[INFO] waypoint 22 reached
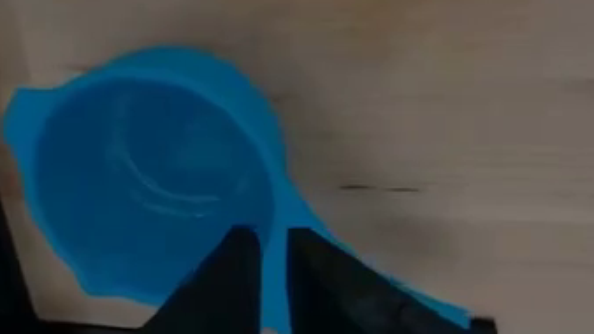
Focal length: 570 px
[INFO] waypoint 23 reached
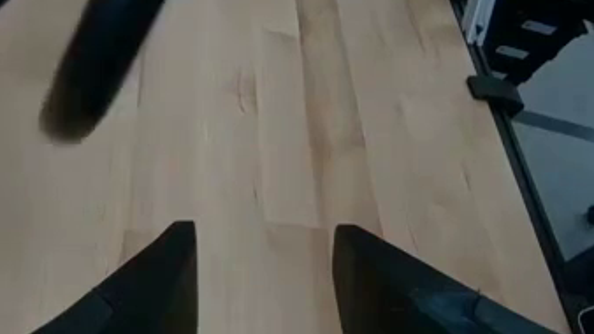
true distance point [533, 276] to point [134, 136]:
323 mm
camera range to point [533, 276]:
468 mm
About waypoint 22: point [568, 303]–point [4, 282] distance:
210 mm
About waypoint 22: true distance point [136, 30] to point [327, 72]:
61 mm
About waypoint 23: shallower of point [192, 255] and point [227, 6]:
point [192, 255]
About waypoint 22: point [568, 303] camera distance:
203 mm
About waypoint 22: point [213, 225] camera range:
180 mm
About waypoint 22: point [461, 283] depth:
205 mm
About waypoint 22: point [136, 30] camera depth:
174 mm
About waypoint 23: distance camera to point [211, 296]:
341 mm
